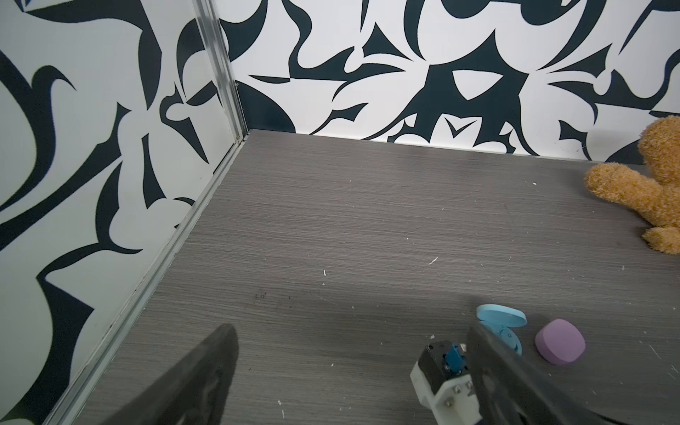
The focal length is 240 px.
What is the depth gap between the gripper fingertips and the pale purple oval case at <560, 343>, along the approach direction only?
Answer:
5 in
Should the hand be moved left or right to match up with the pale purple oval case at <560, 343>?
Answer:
right
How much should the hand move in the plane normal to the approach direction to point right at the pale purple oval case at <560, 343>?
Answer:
11 in right and 8 in down
